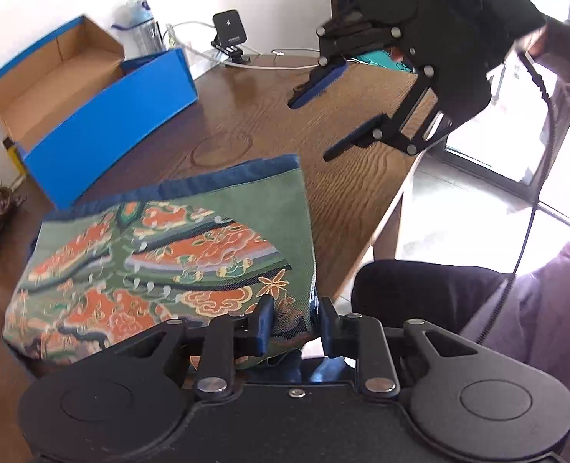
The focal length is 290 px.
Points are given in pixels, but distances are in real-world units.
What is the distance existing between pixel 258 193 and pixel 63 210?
0.264 metres

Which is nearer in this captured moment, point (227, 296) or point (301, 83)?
point (227, 296)

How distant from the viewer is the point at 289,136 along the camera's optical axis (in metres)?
0.307

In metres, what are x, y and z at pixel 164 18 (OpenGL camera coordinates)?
(-0.355, 0.613, -0.603)

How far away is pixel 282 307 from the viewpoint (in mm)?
163

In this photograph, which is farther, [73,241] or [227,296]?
[73,241]

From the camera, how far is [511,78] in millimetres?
791

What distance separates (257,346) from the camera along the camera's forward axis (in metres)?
0.096

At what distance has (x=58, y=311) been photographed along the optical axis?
0.642 ft

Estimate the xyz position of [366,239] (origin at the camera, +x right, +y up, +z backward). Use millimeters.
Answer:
(60, -6, -207)

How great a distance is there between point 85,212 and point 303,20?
1150mm

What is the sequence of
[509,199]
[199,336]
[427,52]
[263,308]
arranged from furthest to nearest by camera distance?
1. [509,199]
2. [427,52]
3. [263,308]
4. [199,336]

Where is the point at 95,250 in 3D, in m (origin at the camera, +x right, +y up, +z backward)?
(-0.187, -0.018, -0.238)

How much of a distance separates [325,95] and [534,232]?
47.90 inches

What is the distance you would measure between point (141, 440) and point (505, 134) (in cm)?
150.9

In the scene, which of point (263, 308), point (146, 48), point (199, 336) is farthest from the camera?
point (146, 48)

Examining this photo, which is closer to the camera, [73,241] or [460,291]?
[73,241]

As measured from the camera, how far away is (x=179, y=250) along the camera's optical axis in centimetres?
22.0

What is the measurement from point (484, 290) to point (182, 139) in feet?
1.465

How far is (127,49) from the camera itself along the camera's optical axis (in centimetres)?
57.7

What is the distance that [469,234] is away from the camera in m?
1.006

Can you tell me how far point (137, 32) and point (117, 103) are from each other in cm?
47.2

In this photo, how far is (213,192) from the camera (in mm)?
259
